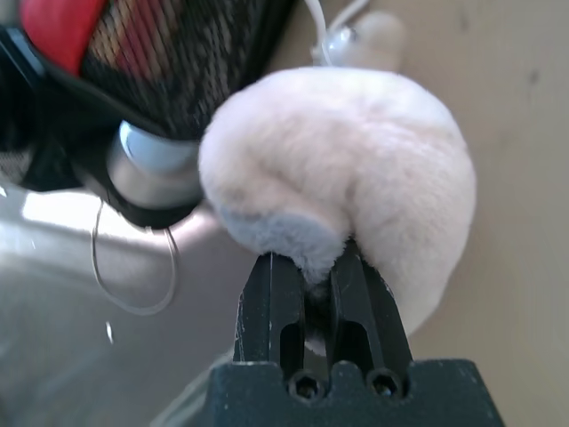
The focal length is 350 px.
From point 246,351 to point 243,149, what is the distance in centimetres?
5.3

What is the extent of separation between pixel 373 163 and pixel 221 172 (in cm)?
4.2

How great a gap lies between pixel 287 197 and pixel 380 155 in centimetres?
2.7

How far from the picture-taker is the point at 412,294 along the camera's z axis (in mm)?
100

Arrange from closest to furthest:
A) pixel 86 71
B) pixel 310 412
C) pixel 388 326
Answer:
pixel 310 412
pixel 388 326
pixel 86 71

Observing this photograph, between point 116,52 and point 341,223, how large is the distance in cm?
10.5

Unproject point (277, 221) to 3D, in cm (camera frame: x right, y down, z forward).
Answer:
(-0.1, 0.2, 9.9)

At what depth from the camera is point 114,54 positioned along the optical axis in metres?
0.129

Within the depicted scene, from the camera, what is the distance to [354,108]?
0.094 meters

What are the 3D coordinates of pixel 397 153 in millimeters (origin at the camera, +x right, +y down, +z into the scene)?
(31, -16, 90)

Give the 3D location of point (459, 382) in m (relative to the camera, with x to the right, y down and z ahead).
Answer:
(0.029, 0.027, 0.056)

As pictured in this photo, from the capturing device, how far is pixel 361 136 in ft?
0.302

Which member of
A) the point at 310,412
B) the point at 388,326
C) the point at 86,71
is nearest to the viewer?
the point at 310,412

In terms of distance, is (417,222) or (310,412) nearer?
(310,412)

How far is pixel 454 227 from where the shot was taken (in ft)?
0.299

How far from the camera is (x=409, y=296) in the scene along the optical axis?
0.100 m

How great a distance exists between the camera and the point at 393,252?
0.095 meters

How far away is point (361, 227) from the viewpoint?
0.096m

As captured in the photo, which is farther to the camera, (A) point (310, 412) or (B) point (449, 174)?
(B) point (449, 174)

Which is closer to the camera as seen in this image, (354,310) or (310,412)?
(310,412)

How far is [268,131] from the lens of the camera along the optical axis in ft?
0.313
